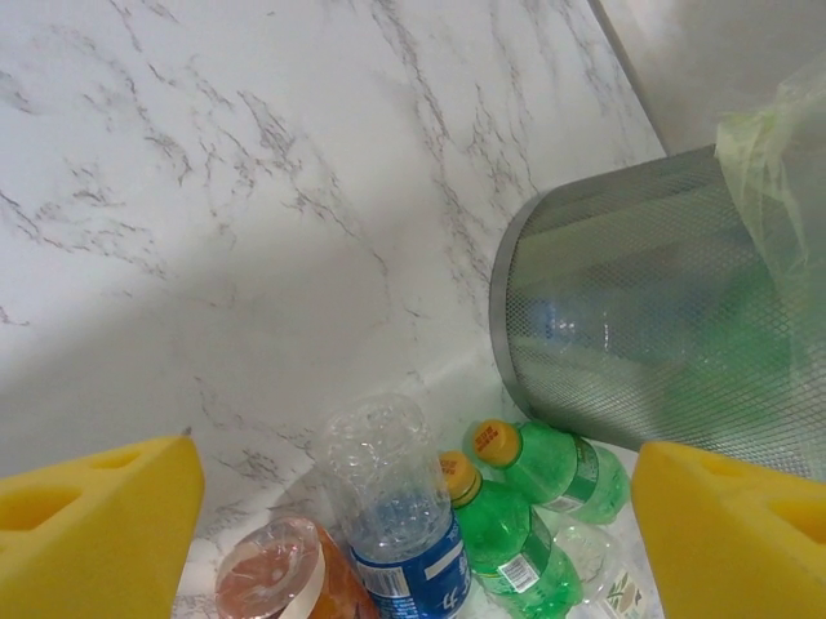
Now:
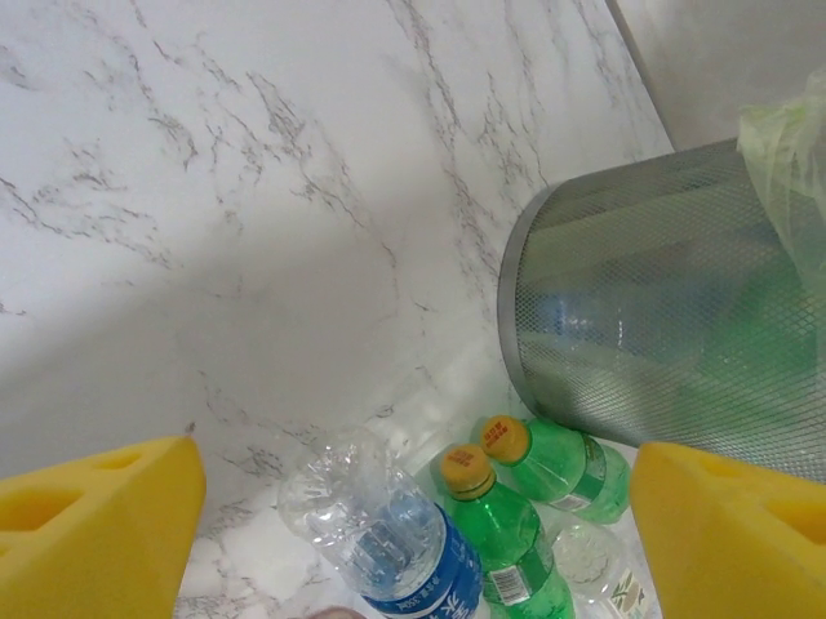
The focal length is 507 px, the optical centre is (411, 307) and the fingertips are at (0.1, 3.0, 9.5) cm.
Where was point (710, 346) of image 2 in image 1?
[691, 347]
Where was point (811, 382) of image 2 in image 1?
[785, 380]
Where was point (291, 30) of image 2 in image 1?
[281, 50]
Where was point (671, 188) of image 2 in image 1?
[653, 194]
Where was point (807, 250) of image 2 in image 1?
[778, 253]
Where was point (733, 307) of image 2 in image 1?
[713, 308]
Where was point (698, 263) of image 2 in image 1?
[679, 266]
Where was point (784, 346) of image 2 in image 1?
[759, 346]
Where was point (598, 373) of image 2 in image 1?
[586, 375]
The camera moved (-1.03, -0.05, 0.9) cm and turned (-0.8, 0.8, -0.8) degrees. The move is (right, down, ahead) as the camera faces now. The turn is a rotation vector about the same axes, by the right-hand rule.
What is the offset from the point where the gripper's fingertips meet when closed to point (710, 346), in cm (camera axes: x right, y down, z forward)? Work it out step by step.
Match in image 1: (691, 347)
Lens distortion: small
Corrected for the turn = (691, 347) rotated by (0.8, -0.8, 0.8) degrees = (681, 343)
Disparity in x = 681 − 710 = -29 px
Pixels from centre = 681 − 411 = 270 px
Depth = (focal length × move right − pixels from centre × move ahead) ÷ disparity = (507 × (-1.03) − 270 × 0.9) ÷ (-29) = (-522.21 − 243) ÷ (-29) = -765.21 ÷ (-29) = 26.4 cm
Right of the camera ≈ 15.8 cm
Down from the camera ≈ 2.1 cm
Offset = (right, down, depth) − fingertips = (15.8, 2.1, 26.4) − (0.1, 3.0, 9.5) = (15.7, -0.9, 16.9) cm
Is that point where the fingertips would close? no
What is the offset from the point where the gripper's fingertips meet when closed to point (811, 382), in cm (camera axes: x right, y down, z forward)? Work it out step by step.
Match in image 1: (785, 380)
Lens distortion: small
Corrected for the turn = (785, 380) rotated by (0.8, -0.8, 0.8) degrees = (772, 377)
Disparity in x = 772 − 811 = -39 px
Pixels from centre = 772 − 411 = 361 px
Depth = (focal length × move right − pixels from centre × move ahead) ÷ disparity = (507 × (-1.03) − 361 × 0.9) ÷ (-39) = (-522.21 − 324.9) ÷ (-39) = -847.11 ÷ (-39) = 21.7 cm
Right of the camera ≈ 17.4 cm
Down from the camera ≈ 3.3 cm
Offset = (right, down, depth) − fingertips = (17.4, 3.3, 21.7) − (0.1, 3.0, 9.5) = (17.3, 0.3, 12.2) cm
Is that point where the fingertips would close? no
